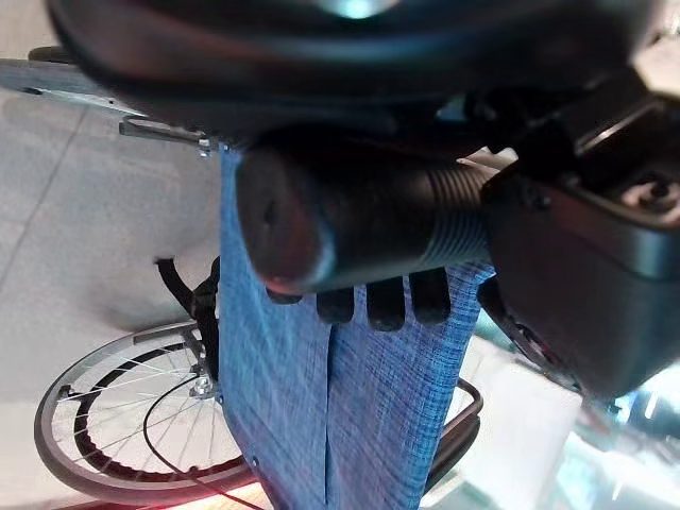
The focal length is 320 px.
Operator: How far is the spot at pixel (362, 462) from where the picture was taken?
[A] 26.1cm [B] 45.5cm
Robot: A
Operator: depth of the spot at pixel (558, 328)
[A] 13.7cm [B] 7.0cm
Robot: B
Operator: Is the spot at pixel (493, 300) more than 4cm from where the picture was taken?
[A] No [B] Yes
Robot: B
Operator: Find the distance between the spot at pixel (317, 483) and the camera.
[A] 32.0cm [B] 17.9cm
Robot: A
